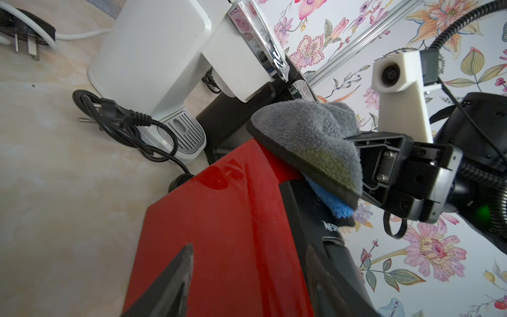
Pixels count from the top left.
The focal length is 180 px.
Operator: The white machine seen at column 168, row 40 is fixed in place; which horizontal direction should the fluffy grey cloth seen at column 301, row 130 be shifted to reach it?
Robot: left
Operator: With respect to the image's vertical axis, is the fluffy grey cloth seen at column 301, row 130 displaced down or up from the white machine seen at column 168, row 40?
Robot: down
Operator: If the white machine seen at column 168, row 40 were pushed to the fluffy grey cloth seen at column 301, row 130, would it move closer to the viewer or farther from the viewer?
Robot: closer
